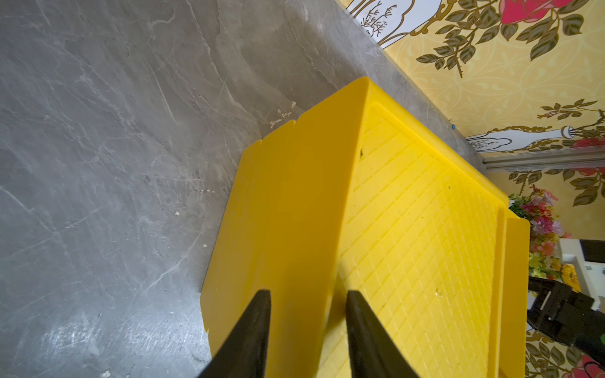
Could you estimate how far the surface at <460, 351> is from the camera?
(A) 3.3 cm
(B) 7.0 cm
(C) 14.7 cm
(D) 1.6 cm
(C) 14.7 cm
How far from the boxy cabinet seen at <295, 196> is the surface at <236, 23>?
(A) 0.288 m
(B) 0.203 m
(A) 0.288 m
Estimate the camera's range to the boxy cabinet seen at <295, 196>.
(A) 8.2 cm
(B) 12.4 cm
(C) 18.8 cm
(B) 12.4 cm
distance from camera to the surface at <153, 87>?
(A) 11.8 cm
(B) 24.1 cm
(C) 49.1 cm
(B) 24.1 cm
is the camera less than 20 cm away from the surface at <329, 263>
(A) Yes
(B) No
(A) Yes
